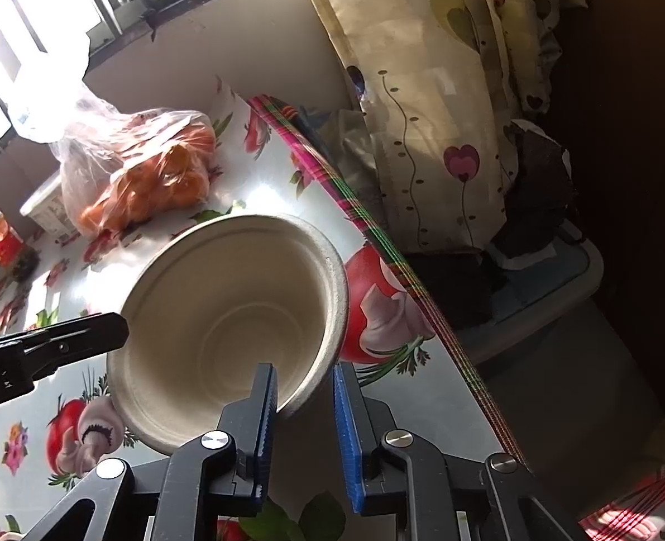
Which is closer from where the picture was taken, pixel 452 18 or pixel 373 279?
pixel 373 279

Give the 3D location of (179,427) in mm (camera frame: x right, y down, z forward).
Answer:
(-69, 72, 134)

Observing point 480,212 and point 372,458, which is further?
point 480,212

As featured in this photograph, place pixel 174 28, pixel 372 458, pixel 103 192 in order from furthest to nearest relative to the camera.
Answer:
pixel 174 28 > pixel 103 192 > pixel 372 458

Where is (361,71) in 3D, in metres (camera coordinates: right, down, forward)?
(0.037, -0.225, 0.341)

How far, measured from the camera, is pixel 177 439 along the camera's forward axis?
0.116m

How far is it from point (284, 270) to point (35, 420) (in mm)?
275

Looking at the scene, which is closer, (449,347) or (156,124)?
(449,347)

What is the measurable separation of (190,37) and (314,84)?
0.803ft

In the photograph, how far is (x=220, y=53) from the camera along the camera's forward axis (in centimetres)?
48.8

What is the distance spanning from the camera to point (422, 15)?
0.865 ft

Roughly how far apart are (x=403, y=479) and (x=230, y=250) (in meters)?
0.160

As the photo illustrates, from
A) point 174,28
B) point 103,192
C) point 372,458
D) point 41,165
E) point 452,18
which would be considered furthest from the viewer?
point 41,165

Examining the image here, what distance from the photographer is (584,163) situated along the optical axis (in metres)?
0.587

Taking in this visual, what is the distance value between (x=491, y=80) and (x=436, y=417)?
1.287ft

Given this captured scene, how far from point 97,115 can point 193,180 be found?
0.138 m

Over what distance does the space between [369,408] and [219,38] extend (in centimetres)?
61.5

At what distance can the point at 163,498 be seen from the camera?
0.051 metres

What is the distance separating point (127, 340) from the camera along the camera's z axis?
0.488 feet

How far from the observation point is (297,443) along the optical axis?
0.495 feet

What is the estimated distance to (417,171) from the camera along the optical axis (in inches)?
15.03

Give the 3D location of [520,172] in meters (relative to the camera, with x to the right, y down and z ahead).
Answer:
(0.277, -0.143, 0.434)

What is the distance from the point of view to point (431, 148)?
1.181ft
